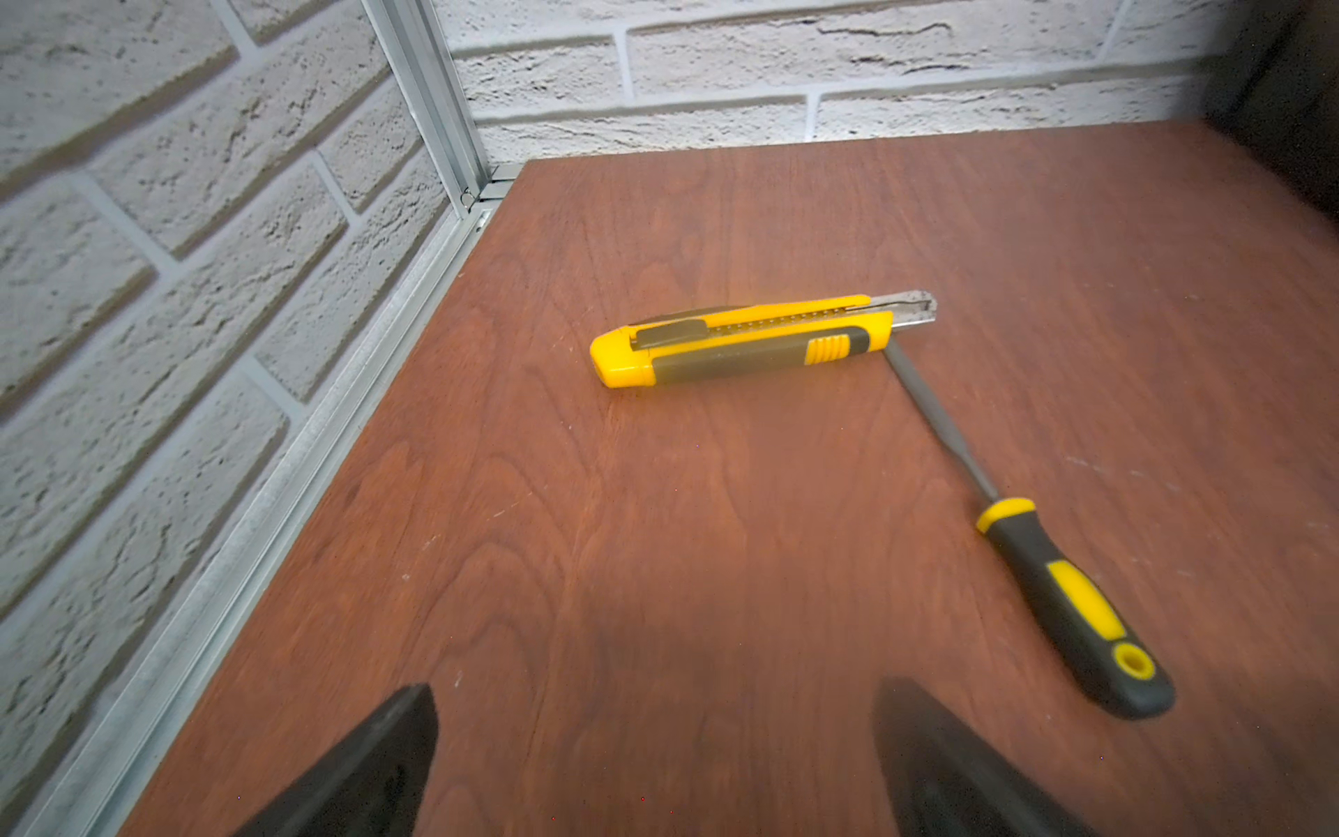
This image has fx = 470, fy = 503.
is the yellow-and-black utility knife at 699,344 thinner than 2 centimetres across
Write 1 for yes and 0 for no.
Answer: 0
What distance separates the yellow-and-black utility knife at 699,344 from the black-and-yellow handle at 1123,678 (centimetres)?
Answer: That's roughly 16.7 centimetres.
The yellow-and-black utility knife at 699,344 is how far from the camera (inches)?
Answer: The depth is 8.3 inches.
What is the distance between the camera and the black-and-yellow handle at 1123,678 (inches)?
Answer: The black-and-yellow handle at 1123,678 sits about 4.8 inches away.
